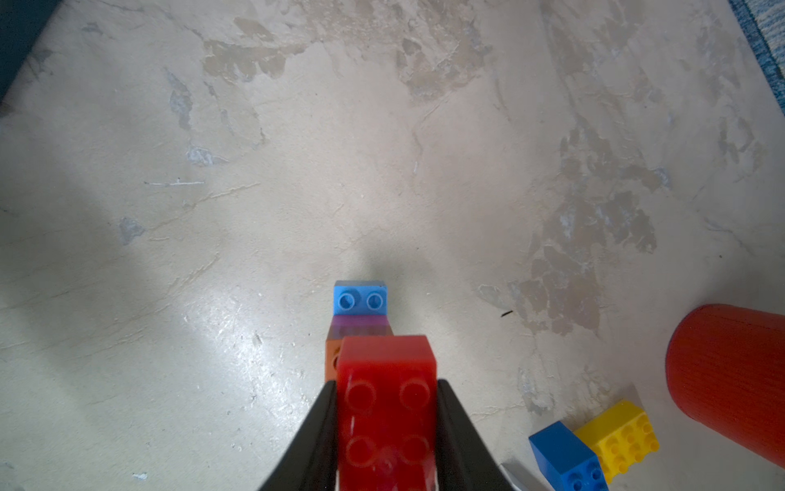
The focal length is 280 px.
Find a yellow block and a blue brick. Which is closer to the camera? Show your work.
Yellow block: pixel (620, 437), depth ≈ 23.1 cm
Blue brick: pixel (358, 297), depth ≈ 17.2 cm
Compare the depths: 17.2 < 23.1
Answer: blue brick
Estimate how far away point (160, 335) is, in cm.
20.4
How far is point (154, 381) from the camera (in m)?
0.204
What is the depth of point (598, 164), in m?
0.248
